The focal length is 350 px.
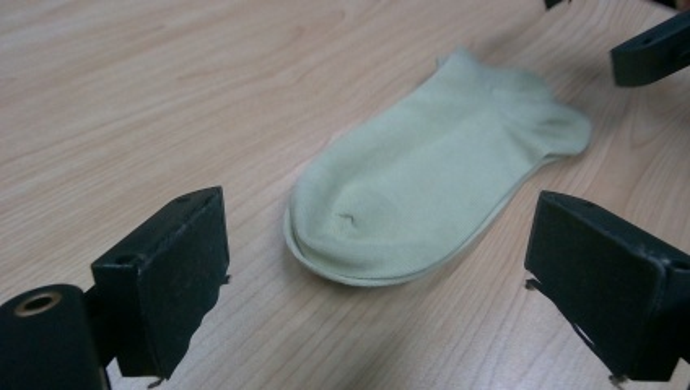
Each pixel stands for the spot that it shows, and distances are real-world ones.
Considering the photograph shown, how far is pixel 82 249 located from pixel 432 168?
164mm

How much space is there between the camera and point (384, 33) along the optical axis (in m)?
0.263

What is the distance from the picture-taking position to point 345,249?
0.141 meters

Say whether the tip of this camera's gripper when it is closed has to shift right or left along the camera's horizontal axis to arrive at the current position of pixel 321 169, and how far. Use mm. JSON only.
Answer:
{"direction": "left", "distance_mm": 21}

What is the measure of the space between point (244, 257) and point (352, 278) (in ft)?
0.154

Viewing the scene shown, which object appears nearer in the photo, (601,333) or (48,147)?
(601,333)

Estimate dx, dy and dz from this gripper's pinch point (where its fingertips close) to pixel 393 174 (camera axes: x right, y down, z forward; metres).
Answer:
(0.014, -0.017, 0.063)

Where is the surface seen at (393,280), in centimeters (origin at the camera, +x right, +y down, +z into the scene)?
(2.0, 3.4, 14.0)

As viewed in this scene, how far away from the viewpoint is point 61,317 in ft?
0.179

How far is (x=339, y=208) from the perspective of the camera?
0.161 m

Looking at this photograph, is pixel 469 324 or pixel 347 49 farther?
pixel 347 49

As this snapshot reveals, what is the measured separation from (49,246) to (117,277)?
0.117 metres

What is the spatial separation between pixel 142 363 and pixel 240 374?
0.214 feet

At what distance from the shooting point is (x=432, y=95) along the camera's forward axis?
0.196 m

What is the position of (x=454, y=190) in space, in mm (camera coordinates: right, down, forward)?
(56, -2, 178)

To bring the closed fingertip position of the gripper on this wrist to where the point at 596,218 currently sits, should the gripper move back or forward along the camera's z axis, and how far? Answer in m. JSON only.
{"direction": "back", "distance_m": 0.038}

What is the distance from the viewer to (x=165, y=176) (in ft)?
0.554

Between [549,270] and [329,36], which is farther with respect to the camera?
[329,36]

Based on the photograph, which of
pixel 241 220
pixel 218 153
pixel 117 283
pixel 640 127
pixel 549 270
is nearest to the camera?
pixel 117 283

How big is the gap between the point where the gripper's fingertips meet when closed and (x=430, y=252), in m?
0.053

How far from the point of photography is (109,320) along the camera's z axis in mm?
62

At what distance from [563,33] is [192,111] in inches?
11.81

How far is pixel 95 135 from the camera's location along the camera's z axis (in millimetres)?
180

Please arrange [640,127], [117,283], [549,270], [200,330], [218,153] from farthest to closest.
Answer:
[640,127], [218,153], [200,330], [549,270], [117,283]

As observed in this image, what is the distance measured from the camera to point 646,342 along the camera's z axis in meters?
0.062

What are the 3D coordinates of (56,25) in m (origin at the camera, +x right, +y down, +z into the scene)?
(-0.192, -0.113, 0.234)

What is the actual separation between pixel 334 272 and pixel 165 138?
11.6cm
